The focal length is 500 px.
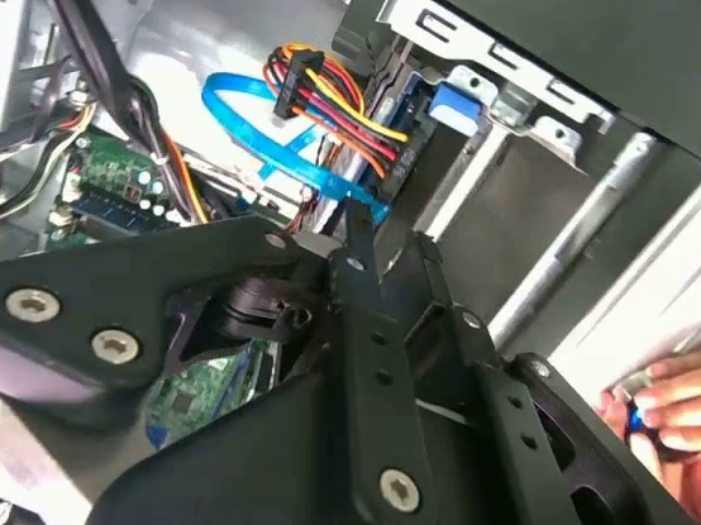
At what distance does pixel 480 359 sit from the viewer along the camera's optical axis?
4.31 inches

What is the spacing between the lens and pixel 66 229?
0.342 meters

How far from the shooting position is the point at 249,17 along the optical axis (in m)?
0.302

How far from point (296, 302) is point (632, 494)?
73mm

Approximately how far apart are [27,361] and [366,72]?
28.7 centimetres

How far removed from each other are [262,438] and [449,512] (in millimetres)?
28

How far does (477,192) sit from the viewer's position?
13.40 inches

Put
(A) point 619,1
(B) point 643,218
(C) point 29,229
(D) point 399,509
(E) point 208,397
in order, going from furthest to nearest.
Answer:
(E) point 208,397 > (C) point 29,229 > (B) point 643,218 > (A) point 619,1 > (D) point 399,509

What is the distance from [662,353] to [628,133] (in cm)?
32.7

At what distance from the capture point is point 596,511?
9.2 centimetres

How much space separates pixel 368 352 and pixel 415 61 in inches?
5.15

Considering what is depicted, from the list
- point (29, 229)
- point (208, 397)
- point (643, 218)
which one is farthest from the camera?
point (208, 397)

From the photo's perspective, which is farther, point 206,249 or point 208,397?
point 208,397

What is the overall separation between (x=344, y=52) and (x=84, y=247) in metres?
0.104

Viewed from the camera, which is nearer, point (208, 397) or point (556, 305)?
point (556, 305)

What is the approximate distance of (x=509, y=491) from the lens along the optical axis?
71 millimetres

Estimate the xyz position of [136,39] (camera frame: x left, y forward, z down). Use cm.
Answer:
(13.1, 30.7, -13.6)

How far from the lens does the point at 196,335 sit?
0.323ft

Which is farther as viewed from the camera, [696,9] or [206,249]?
[696,9]

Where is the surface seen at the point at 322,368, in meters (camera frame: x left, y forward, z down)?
(0.005, 0.089, 0.019)

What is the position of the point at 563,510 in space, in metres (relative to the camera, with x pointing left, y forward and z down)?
(-0.031, 0.070, 0.036)

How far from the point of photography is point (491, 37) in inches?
5.96

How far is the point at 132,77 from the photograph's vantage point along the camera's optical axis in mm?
253
